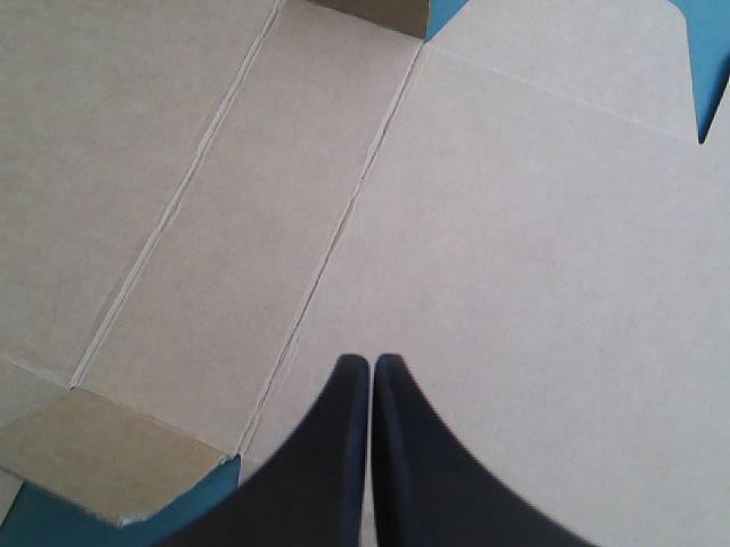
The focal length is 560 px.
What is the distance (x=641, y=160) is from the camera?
35.5 cm

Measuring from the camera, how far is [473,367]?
0.319 meters

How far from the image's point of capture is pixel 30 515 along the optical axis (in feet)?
0.968

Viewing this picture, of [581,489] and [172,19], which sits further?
[172,19]

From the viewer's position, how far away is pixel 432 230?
339mm

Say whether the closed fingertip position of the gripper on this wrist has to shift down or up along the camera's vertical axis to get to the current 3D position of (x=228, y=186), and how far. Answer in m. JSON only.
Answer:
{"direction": "up", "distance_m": 0.069}

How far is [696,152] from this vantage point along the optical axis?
1.173ft

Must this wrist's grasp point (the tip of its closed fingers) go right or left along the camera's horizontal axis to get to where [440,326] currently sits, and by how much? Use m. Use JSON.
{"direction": "right", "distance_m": 0.043}

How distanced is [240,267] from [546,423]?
0.194 metres

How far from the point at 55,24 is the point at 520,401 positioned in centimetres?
37.1

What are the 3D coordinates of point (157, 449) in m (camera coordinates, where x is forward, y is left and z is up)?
(0.281, 0.102, -0.101)

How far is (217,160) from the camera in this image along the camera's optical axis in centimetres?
34.7

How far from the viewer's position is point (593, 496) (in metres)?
0.303

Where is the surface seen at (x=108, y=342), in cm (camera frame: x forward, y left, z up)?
(31.7, 14.2, -5.3)

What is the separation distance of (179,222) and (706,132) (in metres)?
0.333

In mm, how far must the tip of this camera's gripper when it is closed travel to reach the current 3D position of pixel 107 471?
178

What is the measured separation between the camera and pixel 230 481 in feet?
0.986

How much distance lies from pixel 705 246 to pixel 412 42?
221 millimetres

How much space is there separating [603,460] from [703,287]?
0.388 feet

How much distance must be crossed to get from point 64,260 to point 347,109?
0.625 feet

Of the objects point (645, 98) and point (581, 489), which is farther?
point (645, 98)

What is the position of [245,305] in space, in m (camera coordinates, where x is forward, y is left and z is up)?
(0.324, 0.068, -0.034)

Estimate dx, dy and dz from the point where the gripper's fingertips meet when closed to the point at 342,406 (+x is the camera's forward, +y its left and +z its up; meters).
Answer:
(-0.028, 0.005, 0.005)

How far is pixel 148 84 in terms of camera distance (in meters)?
0.358
